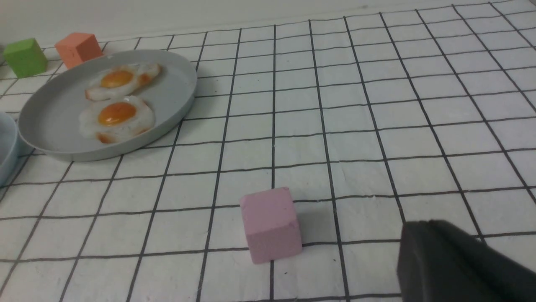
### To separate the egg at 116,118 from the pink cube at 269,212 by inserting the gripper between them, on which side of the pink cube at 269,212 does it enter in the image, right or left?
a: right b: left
b

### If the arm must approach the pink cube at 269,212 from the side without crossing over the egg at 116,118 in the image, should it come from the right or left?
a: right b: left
a

